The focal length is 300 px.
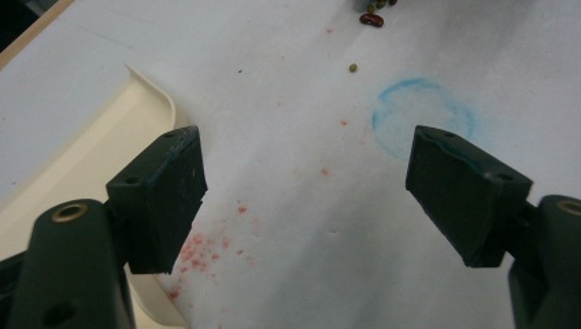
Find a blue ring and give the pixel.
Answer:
(422,117)

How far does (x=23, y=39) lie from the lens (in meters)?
0.373

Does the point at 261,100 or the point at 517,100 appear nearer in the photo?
the point at 517,100

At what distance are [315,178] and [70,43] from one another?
0.300 meters

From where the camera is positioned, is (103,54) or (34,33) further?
(34,33)

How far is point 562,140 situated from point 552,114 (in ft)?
0.043

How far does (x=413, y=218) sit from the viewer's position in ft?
0.417

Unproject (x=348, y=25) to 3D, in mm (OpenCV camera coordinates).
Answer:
(37, -89, 189)

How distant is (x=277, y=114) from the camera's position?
0.569 ft

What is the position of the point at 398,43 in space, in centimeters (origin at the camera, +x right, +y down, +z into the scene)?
(6.2, -7.0, 17.1)

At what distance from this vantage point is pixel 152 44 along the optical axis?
24.7 cm

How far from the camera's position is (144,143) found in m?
0.191

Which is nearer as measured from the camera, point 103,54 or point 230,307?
point 230,307

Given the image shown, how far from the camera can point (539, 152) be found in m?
0.124

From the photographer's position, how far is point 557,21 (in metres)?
0.148

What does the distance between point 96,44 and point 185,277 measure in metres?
0.248

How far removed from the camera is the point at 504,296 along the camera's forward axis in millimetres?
106
